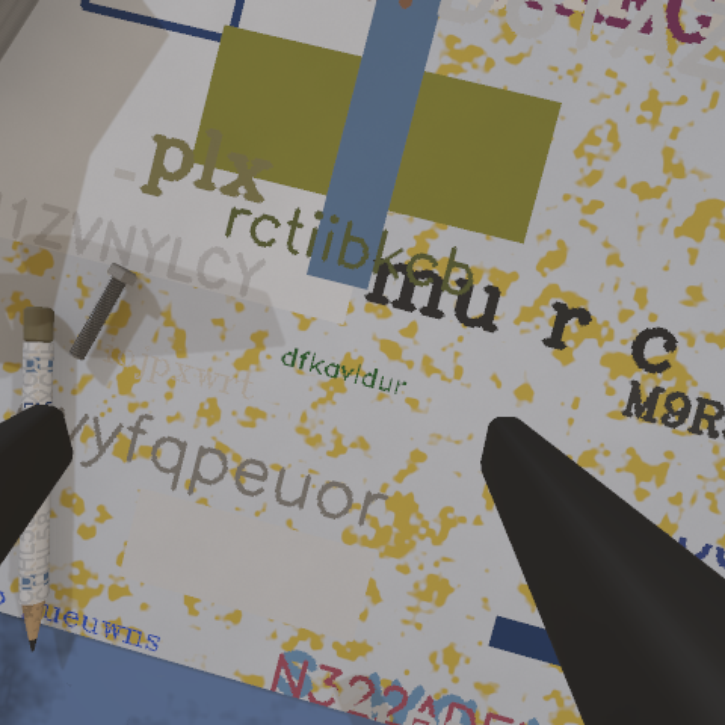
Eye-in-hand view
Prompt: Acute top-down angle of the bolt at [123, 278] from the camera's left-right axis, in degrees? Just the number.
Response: 59

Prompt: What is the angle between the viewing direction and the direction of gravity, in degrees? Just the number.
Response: 3

